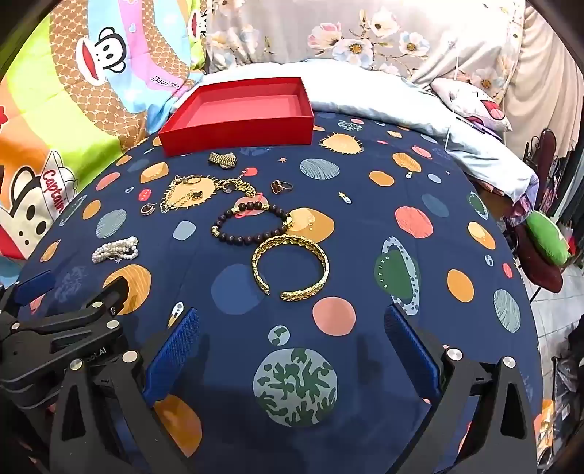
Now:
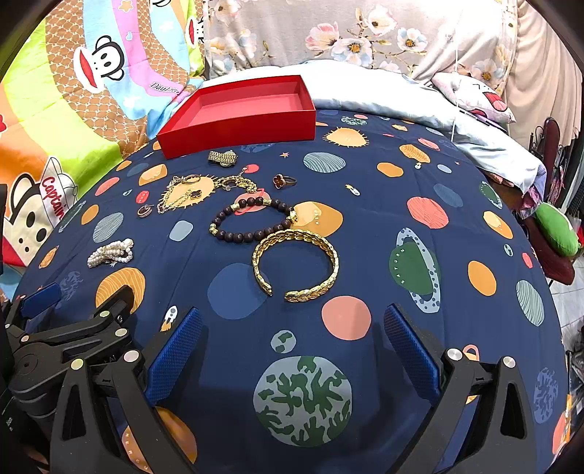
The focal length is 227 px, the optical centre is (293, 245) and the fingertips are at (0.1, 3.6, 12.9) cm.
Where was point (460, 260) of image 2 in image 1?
[441, 269]
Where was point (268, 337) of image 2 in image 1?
[265, 331]
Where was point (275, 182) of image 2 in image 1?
[273, 187]
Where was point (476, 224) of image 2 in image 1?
[460, 235]
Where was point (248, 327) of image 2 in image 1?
[247, 322]
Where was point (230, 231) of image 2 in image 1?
[231, 234]
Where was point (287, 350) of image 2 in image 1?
[282, 343]
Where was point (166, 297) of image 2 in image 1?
[173, 293]
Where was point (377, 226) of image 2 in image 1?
[365, 234]
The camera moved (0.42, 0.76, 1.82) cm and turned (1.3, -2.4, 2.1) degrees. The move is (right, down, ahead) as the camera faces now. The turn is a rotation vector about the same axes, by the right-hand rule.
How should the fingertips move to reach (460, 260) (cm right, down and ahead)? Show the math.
Same point in image 1: (441, 269)
Lens distortion: too large to triangulate
Depth by eye ≈ 15.2 cm
Right of the camera ≈ 14.1 cm
Down from the camera ≈ 1.3 cm
From the fingertips = (right, down, depth) − fingertips = (14.1, 1.3, 15.2) − (0.1, 3.6, 12.9) = (14.0, -2.3, 2.3) cm
Between the fingers? no
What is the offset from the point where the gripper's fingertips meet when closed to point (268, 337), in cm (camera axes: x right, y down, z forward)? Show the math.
Same point in image 1: (265, 331)
Lens distortion: small
With the camera's turn undone = (265, 331) rotated by (-1.3, 2.4, -2.1) degrees = (278, 337)
Shift in x = 278 − 268 = 10 px
Pixels from centre = 278 − 293 = -15 px
Depth = (focal length × move right − pixels from centre × move ahead) ÷ shift = (227 × 0.42 − (-15) × 1.82) ÷ 10 = (95.34 − (-27.3)) ÷ 10 = 122.64 ÷ 10 = 12.3 cm
Right of the camera ≈ -1.4 cm
Down from the camera ≈ 5.3 cm
From the fingertips = (right, down, depth) − fingertips = (-1.4, 5.3, 12.3) − (0.1, 3.6, 12.9) = (-1.5, 1.7, -0.6) cm
Between the fingers? maybe
